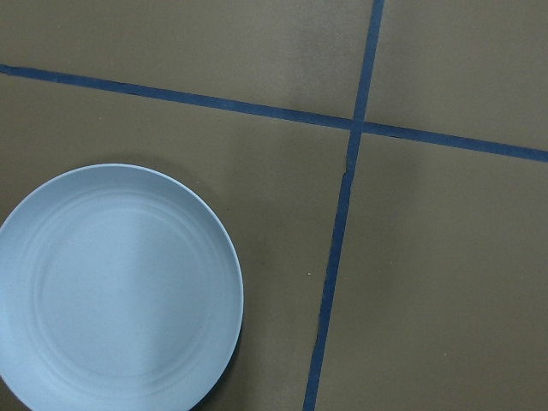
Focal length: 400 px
what is distance of pixel (465,245) to the camera
In mm, please. Answer in JSON. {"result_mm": 353}
What distance separates pixel (78,56) from the camera (mm)? Answer in JSON. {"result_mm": 378}
What distance is pixel (424,258) from the camera at (mm)? Answer in JSON. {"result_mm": 354}
Where along the depth axis is pixel (90,26), counting from the camera (mm)? Answer in JSON. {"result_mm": 380}
Measure the straight-line distance from pixel (78,56) to pixel (90,26). In mm, please. Answer in JSON. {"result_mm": 31}
